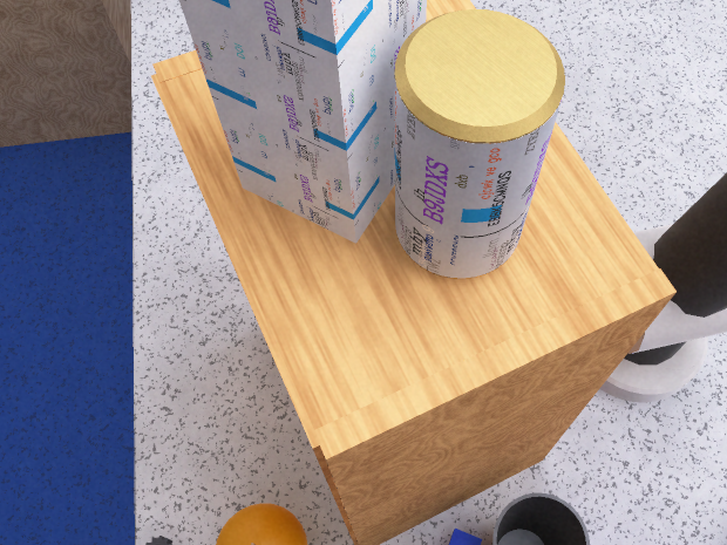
which one closer to camera, the spot at (224, 196) or the spot at (366, 5)? -> spot at (366, 5)
Can you tell if the can at (470, 137) is closer to the camera than the spot at (176, 408)? (Y/N) -> Y
In three-dimensional space, how far apart are the spot at (176, 408) and the can at (470, 137), in centimetres? -> 56.8
The spot at (557, 428) — depth, in centimetres? -> 58.1
Quick one: depth of the spot at (440, 470), in centimetres? -> 49.9
Camera distance of the spot at (534, 533), in centimetres? -> 68.3
